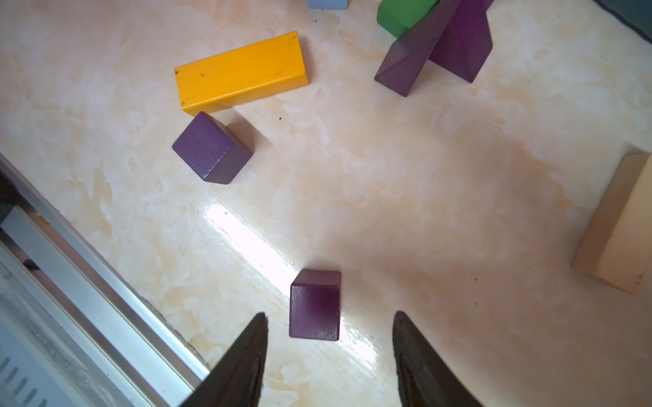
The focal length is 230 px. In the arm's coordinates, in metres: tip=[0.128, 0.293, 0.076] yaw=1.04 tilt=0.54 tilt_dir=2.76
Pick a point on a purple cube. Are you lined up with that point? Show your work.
Purple cube: at (315, 286)
Where the gripper would land: (334, 295)
Offset right in the picture ≈ -0.011 m
Offset up in the picture ≈ 0.004 m
Picture right, in the arm's axes = (cos(yaw), sin(yaw)) = (cos(1.04), sin(1.04)) = (0.506, 0.862)
Picture up, in the arm's axes = (-sin(yaw), cos(yaw)) = (-0.862, 0.506)
Move = offset right × picture right + offset up × picture up = -0.011 × (0.506, 0.862) + 0.004 × (-0.862, 0.506) = (-0.009, -0.007) m
New position = tip + move = (0.128, 0.293) + (-0.009, -0.007) = (0.119, 0.286) m
Length of the move = √((-0.009)² + (-0.007)²) = 0.011 m
Lined up (within 0.02 m)? 0.011 < 0.02, so yes
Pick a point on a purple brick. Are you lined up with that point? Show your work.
Purple brick: at (463, 48)
Where the gripper would land: (334, 295)
Offset right in the picture ≈ 0.077 m
Offset up in the picture ≈ 0.138 m
Picture right, in the arm's axes = (cos(yaw), sin(yaw)) = (cos(1.04), sin(1.04)) = (0.506, 0.862)
Picture up, in the arm's axes = (-sin(yaw), cos(yaw)) = (-0.862, 0.506)
Move = offset right × picture right + offset up × picture up = 0.077 × (0.506, 0.862) + 0.138 × (-0.862, 0.506) = (-0.080, 0.136) m
New position = tip + move = (0.128, 0.293) + (-0.080, 0.136) = (0.048, 0.429) m
Length of the move = √((-0.080)² + 0.136²) = 0.158 m
Lined up (within 0.02 m)? 0.158 ≥ 0.02, so no
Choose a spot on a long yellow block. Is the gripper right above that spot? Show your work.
Long yellow block: at (261, 70)
Where the gripper would land: (334, 295)
Offset right in the picture ≈ -0.052 m
Offset up in the picture ≈ 0.133 m
Picture right, in the arm's axes = (cos(yaw), sin(yaw)) = (cos(1.04), sin(1.04)) = (0.506, 0.862)
Picture up, in the arm's axes = (-sin(yaw), cos(yaw)) = (-0.862, 0.506)
Move = offset right × picture right + offset up × picture up = -0.052 × (0.506, 0.862) + 0.133 × (-0.862, 0.506) = (-0.141, 0.022) m
New position = tip + move = (0.128, 0.293) + (-0.141, 0.022) = (-0.013, 0.315) m
Length of the move = √((-0.141)² + 0.022²) = 0.143 m
Lined up (within 0.02 m)? 0.143 ≥ 0.02, so no
